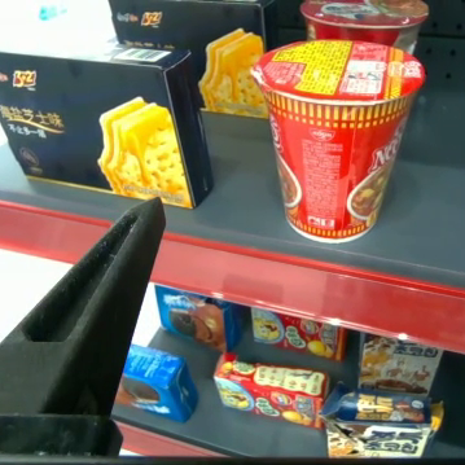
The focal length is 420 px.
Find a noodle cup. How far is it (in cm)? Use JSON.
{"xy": [341, 136], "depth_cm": 21.1}
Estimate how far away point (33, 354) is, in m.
0.073
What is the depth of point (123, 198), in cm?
30.5
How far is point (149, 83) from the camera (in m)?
0.243
